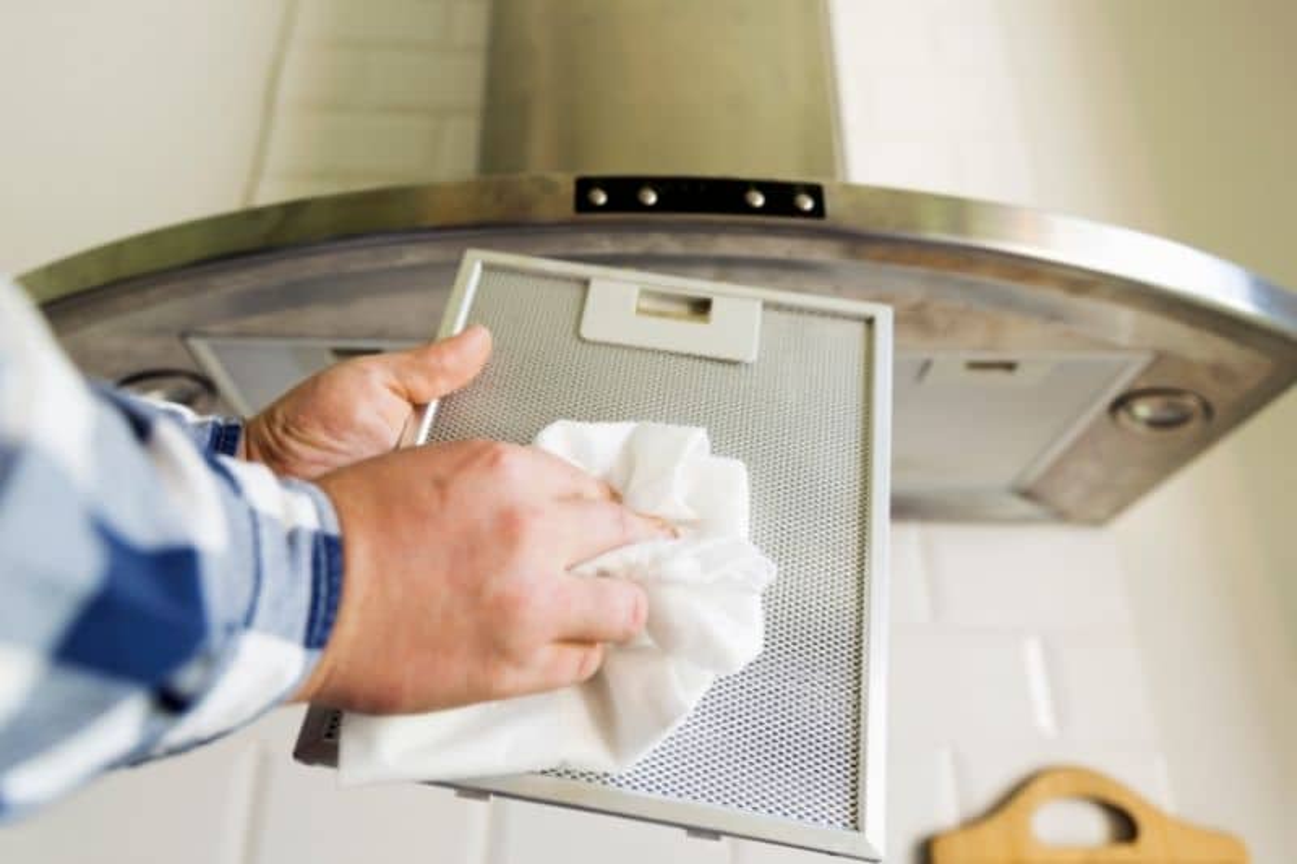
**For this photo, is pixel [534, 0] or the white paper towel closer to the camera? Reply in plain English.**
The white paper towel, by the look of it.

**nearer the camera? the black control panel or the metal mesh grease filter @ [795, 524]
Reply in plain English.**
The closer one is the metal mesh grease filter.

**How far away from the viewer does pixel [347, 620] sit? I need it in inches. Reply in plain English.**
Looks like 19 in.

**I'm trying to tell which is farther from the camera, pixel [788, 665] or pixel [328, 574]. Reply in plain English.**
Farther: pixel [788, 665]

